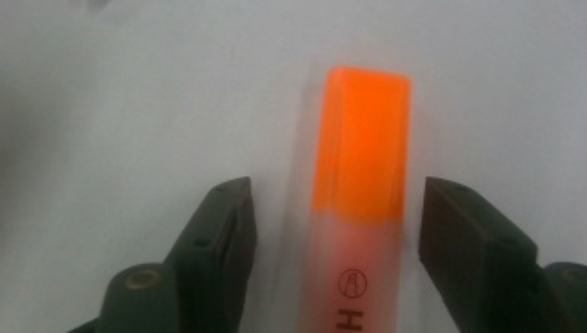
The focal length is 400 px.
camera to the highlighter at pixel <358, 148> distance pls
10.1 cm.
From where the camera stands, is the point at <480, 222> or the point at <544, 193> closer?
The point at <480, 222>.
Which is the far one, the point at <164, 202> or the point at <466, 202>?
The point at <164, 202>.
